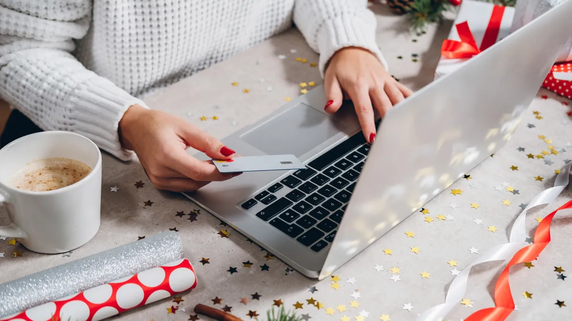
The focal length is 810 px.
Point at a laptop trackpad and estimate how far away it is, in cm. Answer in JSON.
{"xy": [292, 132], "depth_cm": 87.7}
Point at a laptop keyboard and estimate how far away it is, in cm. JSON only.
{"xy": [314, 195], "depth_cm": 78.0}
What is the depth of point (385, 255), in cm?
74.6
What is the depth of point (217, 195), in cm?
79.1
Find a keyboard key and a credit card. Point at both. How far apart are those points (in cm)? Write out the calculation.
Keyboard key: at (337, 152), depth ≈ 84.0 cm
Credit card: at (259, 164), depth ≈ 75.4 cm
Difference across the image ≈ 7.9 cm
Depth difference = 84.0 − 75.4 = 8.6 cm
Total distance = √(difference across the image² + depth difference²) = √(7.9² + 8.6²) = 11.7 cm
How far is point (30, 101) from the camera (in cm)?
87.0
